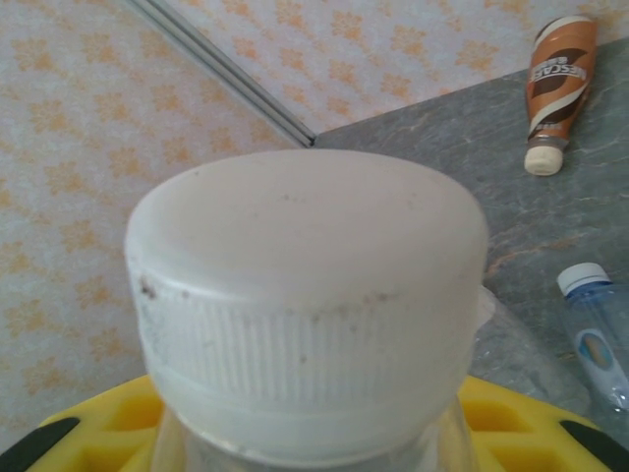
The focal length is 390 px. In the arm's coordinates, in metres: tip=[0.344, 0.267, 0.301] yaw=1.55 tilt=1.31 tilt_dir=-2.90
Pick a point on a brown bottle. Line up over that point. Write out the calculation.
Brown bottle: pixel (557, 74)
Spot straight below the gripper: below the image
Error right in the image ≈ 0.117 m
Error up in the image ≈ 0.337 m
Image right, in the arm's axes = (cos(yaw), sin(yaw)) = (cos(1.55), sin(1.55)) = (0.021, 1.000)
Image up, in the arm's axes = (-sin(yaw), cos(yaw)) = (-1.000, 0.021)
Move = error right · image right + error up · image up = 0.117 · (0.021, 1.000) + 0.337 · (-1.000, 0.021) = (-0.335, 0.124) m
Goal = tip + move = (0.344, 0.267) + (-0.335, 0.124) = (0.009, 0.391) m
Distance to move = √((-0.335)² + 0.124²) = 0.357 m
Lined up already (within 0.02 m)? 0.357 ≥ 0.02, so no
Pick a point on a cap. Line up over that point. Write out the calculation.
Cap: pixel (305, 247)
Spot straight below the gripper: below the image
Error right in the image ≈ 0.035 m
Error up in the image ≈ -0.005 m, after correcting for the viewing angle (in raw pixels, the point is above the landing spot)
Image right, in the arm's axes = (cos(yaw), sin(yaw)) = (cos(1.55), sin(1.55)) = (0.021, 1.000)
Image up, in the arm's axes = (-sin(yaw), cos(yaw)) = (-1.000, 0.021)
Move = error right · image right + error up · image up = 0.035 · (0.021, 1.000) + (-0.005) · (-1.000, 0.021) = (0.006, 0.035) m
Goal = tip + move = (0.344, 0.267) + (0.006, 0.035) = (0.350, 0.302) m
Distance to move = √(0.006² + 0.035²) = 0.036 m
Lined up already (within 0.02 m)? 0.036 ≥ 0.02, so no
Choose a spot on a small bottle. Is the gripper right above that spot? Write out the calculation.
Small bottle: pixel (598, 349)
Spot straight below the gripper: below the image
Error right in the image ≈ 0.028 m
Error up in the image ≈ 0.097 m
Image right, in the arm's axes = (cos(yaw), sin(yaw)) = (cos(1.55), sin(1.55)) = (0.021, 1.000)
Image up, in the arm's axes = (-sin(yaw), cos(yaw)) = (-1.000, 0.021)
Move = error right · image right + error up · image up = 0.028 · (0.021, 1.000) + 0.097 · (-1.000, 0.021) = (-0.096, 0.030) m
Goal = tip + move = (0.344, 0.267) + (-0.096, 0.030) = (0.248, 0.297) m
Distance to move = √((-0.096)² + 0.030²) = 0.101 m
Lined up (within 0.02 m)? 0.101 ≥ 0.02, so no
